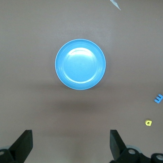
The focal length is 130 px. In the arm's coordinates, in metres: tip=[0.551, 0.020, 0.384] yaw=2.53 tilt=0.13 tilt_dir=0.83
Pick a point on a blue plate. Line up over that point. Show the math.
Blue plate: pixel (80, 65)
Where the gripper would land: (78, 78)
Offset right in the image ≈ 0.008 m
Offset up in the image ≈ 0.052 m
Image right, in the arm's axes = (cos(yaw), sin(yaw)) = (cos(2.53), sin(2.53)) = (-0.819, 0.574)
Image up, in the arm's axes = (-sin(yaw), cos(yaw)) = (-0.574, -0.819)
Move = offset right × image right + offset up × image up = 0.008 × (-0.819, 0.574) + 0.052 × (-0.574, -0.819) = (-0.036, -0.038) m
Target = tip + move = (0.551, 0.020) + (-0.036, -0.038) = (0.515, -0.018) m
Distance to move = √((-0.036)² + (-0.038)²) = 0.052 m
Already lined up (within 0.02 m)? 0.052 ≥ 0.02, so no
